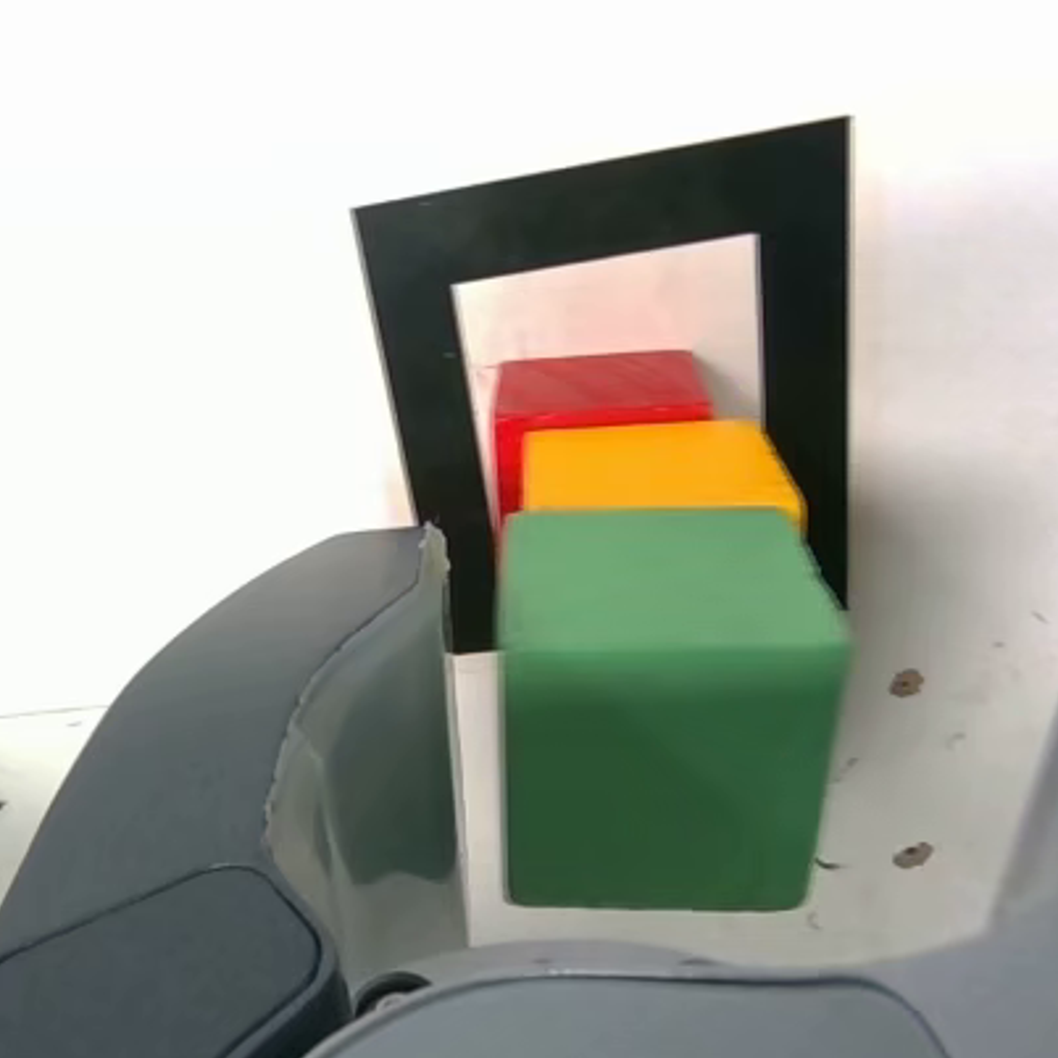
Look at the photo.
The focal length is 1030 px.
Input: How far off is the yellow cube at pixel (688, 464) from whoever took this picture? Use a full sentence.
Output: Relative to the camera, the yellow cube at pixel (688, 464) sits at a depth of 16.1cm.
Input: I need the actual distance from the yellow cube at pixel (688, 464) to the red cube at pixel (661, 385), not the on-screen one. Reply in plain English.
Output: Straight-line distance, the yellow cube at pixel (688, 464) to the red cube at pixel (661, 385): 3.9cm.
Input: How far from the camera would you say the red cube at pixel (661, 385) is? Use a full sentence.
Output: Measured from the camera, the red cube at pixel (661, 385) is 19.4cm away.
